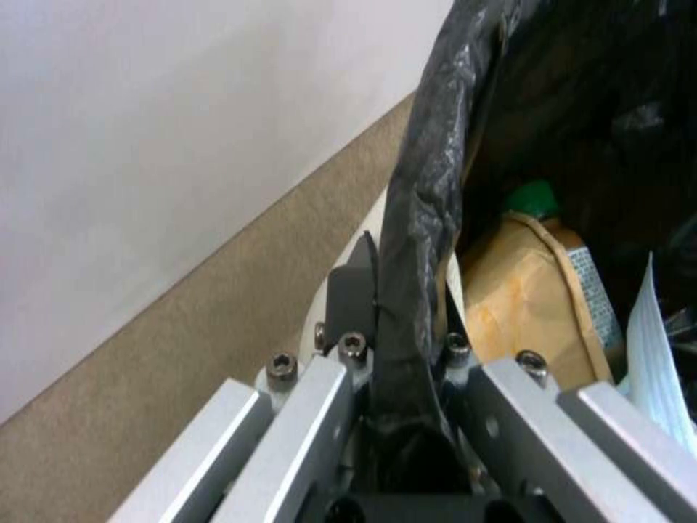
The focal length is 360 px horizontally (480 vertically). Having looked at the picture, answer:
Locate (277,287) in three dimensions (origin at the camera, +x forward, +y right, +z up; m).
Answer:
(0.504, -0.098, -0.031)

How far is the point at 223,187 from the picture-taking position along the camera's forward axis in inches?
17.23

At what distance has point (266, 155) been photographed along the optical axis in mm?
459

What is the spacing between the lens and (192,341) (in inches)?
18.21

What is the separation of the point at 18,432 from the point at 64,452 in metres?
0.051

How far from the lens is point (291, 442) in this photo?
7.0 centimetres

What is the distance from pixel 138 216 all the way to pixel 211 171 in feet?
0.278

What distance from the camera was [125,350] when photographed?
1.452 feet

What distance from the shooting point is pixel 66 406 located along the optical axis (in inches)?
16.31

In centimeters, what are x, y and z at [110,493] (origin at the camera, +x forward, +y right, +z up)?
(40.1, -26.9, -20.1)

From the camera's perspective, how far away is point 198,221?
441 millimetres

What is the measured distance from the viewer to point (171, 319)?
464 mm

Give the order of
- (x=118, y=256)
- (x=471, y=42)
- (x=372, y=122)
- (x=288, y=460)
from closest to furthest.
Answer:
(x=288, y=460), (x=471, y=42), (x=118, y=256), (x=372, y=122)

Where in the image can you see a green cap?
[533,197]

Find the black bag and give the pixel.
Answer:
(421, 218)

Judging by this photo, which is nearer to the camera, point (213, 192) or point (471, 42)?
point (471, 42)

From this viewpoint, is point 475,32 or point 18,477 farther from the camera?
point 18,477

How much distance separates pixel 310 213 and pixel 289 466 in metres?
0.486

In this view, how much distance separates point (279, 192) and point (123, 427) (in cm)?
29.8
